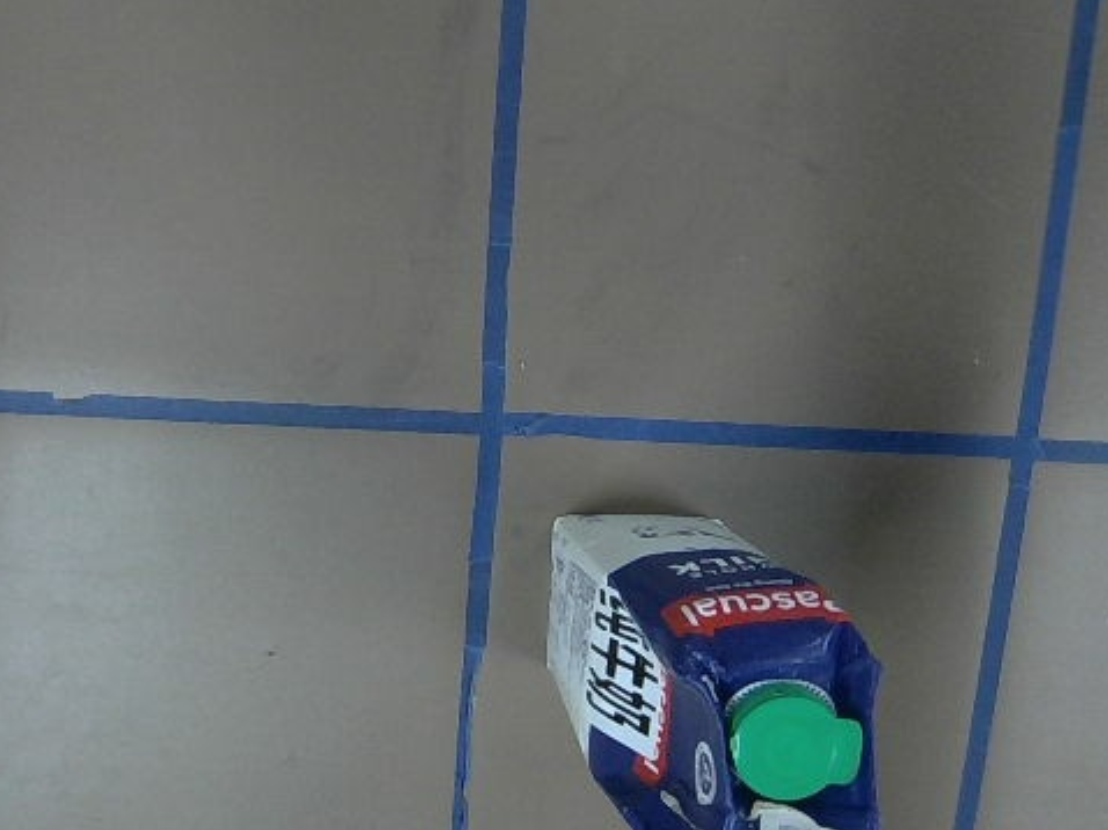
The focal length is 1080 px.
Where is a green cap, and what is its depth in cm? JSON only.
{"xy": [796, 750], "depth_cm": 29.8}
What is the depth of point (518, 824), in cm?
50.9
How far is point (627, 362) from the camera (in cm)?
46.9
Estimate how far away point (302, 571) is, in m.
0.484
